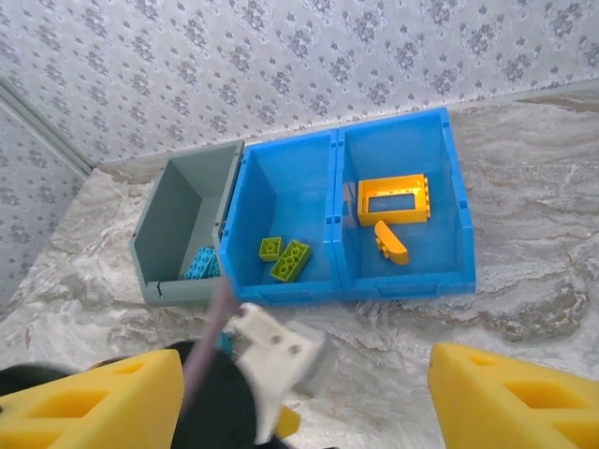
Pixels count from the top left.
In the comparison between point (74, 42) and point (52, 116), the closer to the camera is point (74, 42).
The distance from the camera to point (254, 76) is 69.3 cm.
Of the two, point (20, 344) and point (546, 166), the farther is point (20, 344).
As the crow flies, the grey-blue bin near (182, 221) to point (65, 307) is 27.5 cm.
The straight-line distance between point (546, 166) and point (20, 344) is 91.6 cm.
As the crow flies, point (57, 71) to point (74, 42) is 9.7 cm.
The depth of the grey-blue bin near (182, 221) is 65.0 cm.
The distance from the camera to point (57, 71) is 74.5 cm.
